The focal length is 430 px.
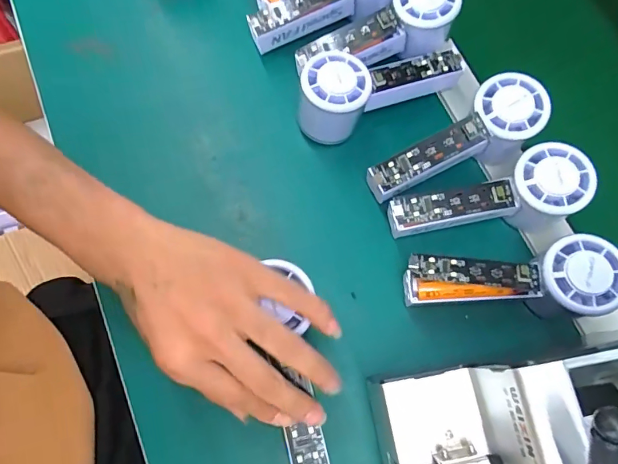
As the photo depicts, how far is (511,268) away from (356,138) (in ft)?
0.566

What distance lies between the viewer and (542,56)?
3.696 feet

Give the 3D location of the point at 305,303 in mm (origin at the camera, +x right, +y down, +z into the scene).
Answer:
(-2, 45, 273)

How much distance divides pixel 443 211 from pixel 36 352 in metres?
0.382

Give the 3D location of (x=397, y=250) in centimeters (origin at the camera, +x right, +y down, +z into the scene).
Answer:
(7.5, 1.6, 36.5)

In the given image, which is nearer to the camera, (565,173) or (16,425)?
(565,173)

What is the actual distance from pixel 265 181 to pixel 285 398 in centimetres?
18.7

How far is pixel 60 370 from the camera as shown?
1.322 feet

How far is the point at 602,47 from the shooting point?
1.058m

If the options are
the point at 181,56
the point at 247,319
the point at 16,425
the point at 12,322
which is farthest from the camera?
the point at 181,56

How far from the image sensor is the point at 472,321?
0.348 metres

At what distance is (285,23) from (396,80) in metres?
0.116

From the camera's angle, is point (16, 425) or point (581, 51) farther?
point (581, 51)

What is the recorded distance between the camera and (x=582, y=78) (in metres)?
1.115

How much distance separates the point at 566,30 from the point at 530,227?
3.175ft

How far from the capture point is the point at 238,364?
258 millimetres

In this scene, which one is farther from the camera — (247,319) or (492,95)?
(492,95)

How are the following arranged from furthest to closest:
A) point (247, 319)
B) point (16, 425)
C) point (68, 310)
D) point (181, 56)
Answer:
point (181, 56) > point (68, 310) > point (16, 425) > point (247, 319)

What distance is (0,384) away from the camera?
0.370 meters

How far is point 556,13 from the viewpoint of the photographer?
41.96 inches

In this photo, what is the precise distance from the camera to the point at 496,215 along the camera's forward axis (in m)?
0.355

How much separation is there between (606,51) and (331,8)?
990mm

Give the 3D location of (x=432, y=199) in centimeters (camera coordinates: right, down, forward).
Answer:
(9.8, -2.6, 34.3)
